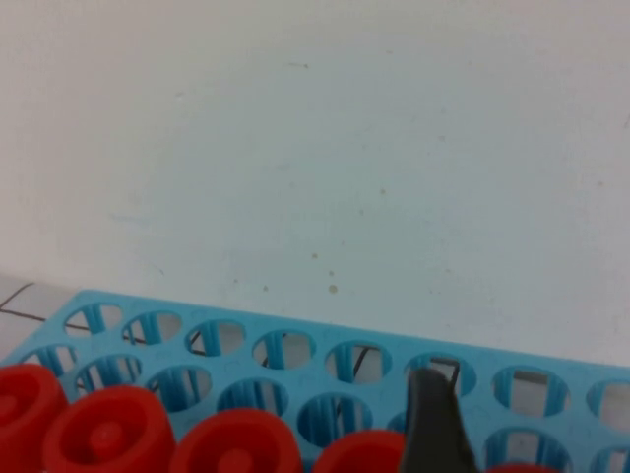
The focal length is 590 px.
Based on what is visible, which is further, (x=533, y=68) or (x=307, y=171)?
(x=307, y=171)

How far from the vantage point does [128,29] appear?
259 mm

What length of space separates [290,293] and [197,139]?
0.288 feet

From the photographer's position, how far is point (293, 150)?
257 mm

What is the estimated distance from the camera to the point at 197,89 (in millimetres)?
261

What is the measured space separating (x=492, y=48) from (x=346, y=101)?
5.8cm

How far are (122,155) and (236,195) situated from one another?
65 millimetres

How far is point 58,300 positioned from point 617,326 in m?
0.297

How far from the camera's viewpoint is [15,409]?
0.577 feet

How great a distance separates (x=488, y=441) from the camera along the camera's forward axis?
0.190 m

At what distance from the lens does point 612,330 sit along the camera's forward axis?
0.242 meters

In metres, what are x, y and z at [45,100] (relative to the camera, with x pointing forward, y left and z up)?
(0.300, 0.131, 0.072)

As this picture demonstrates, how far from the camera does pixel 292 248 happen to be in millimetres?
284

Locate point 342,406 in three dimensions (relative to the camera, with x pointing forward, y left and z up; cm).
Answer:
(20.9, -1.2, -5.7)

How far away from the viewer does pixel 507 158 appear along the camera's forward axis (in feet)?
0.733

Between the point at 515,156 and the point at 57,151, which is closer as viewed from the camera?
the point at 515,156

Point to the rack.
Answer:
(295, 325)
